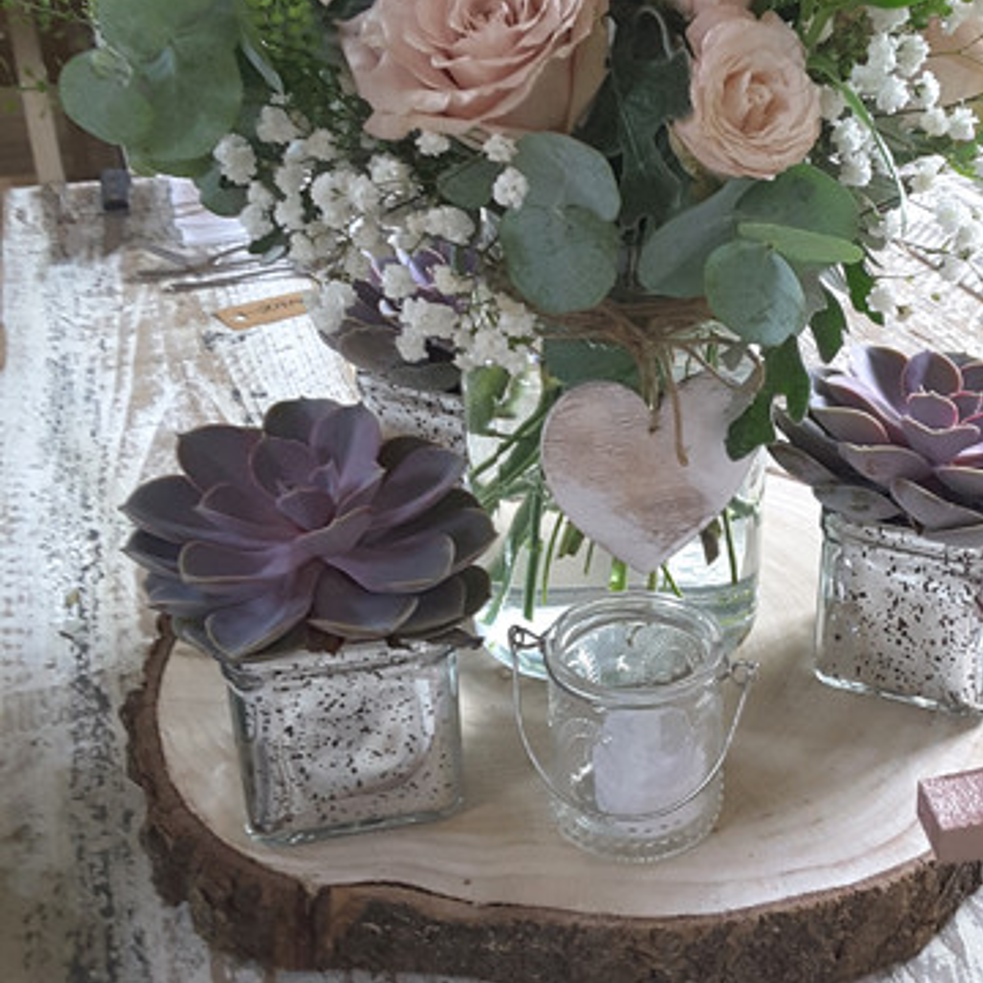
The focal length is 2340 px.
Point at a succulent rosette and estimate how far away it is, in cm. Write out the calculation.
Pixel: (309, 536)
Opposite edges: (135, 531), (490, 542)
Size in pixels = sqrt((490 - 135)^2 + (542 - 531)^2) = 355 px
Actual size: about 11.3 cm
Distance = focal length * actual size / size in pixels = 2340 * 11.3 / 355 = 74.5 cm
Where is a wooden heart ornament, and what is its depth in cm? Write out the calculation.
Pixel: (643, 465)
Opposite edges: (547, 481), (752, 454)
Size in pixels = sqrt((752 - 547)^2 + (481 - 454)^2) = 207 px
Actual size: about 6.8 cm
Distance = focal length * actual size / size in pixels = 2340 * 6.8 / 207 = 76.9 cm
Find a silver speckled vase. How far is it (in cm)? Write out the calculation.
Pixel: (345, 738)
Opposite edges: (238, 757), (457, 722)
Size in pixels = sqrt((457 - 238)^2 + (757 - 722)^2) = 222 px
Actual size: about 7.2 cm
Distance = focal length * actual size / size in pixels = 2340 * 7.2 / 222 = 75.9 cm
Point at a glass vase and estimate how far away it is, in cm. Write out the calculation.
Pixel: (634, 724)
Opposite edges: (626, 596), (643, 858)
Size in pixels = sqrt((643 - 626)^2 + (858 - 596)^2) = 263 px
Actual size: about 8.7 cm
Distance = focal length * actual size / size in pixels = 2340 * 8.7 / 263 = 77.4 cm
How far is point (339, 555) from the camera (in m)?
0.743
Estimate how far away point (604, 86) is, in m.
0.715
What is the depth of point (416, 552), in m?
0.746
